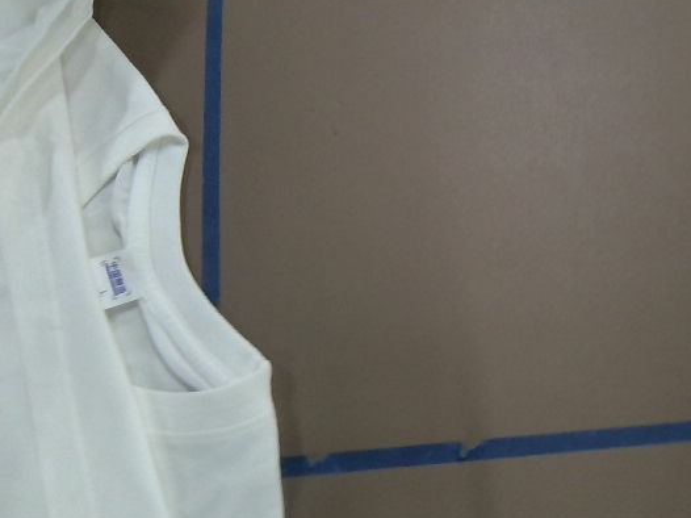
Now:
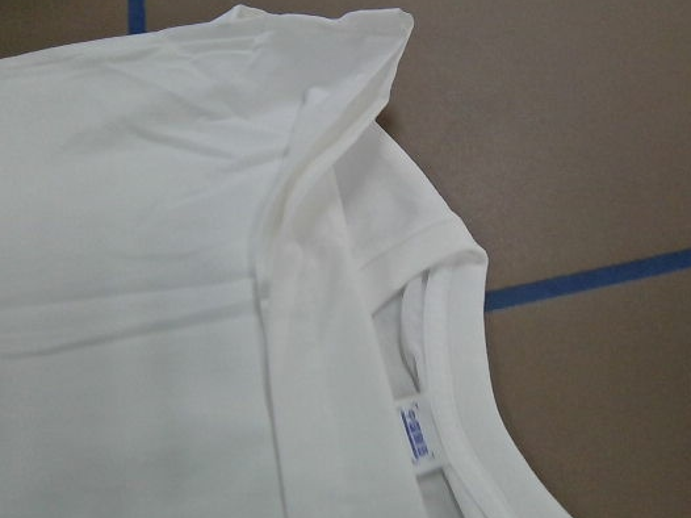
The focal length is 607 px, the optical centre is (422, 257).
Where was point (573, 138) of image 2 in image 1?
[628, 276]
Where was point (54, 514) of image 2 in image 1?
out of view
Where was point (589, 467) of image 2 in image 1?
out of view
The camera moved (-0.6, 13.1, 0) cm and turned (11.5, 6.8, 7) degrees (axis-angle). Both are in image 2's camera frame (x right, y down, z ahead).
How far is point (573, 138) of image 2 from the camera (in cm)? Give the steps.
Match in image 1: (628, 276)
Lens distortion: small
With the camera's turn undone = (628, 276) rotated by (-11.5, -6.8, -7) degrees = (562, 377)
Parallax in y = 377 − 138 = 239 px
Pixels from centre = 377 − 257 = 120 px
Depth = (focal length × move down − pixels from centre × move ahead) / parallax = (607 × 13.1 − 120 × 0) / 239 = (7951.7 − 0) / 239 = 7951.7 / 239 = 33.3 cm
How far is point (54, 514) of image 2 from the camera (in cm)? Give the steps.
Match in image 1: out of view, so can't triangulate
Depth by eye ≈ 22.8 cm
